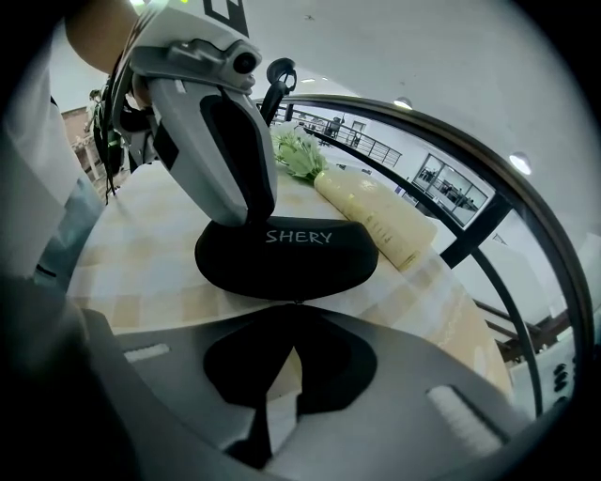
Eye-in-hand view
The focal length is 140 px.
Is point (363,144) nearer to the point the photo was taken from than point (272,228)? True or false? false
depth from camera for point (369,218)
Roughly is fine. 19 centimetres
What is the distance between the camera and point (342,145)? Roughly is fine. 61 centimetres
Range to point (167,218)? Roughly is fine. 14 centimetres
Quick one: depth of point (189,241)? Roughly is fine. 13 centimetres
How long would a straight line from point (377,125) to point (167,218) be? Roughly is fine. 642 centimetres
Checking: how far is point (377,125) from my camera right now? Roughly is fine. 404 centimetres
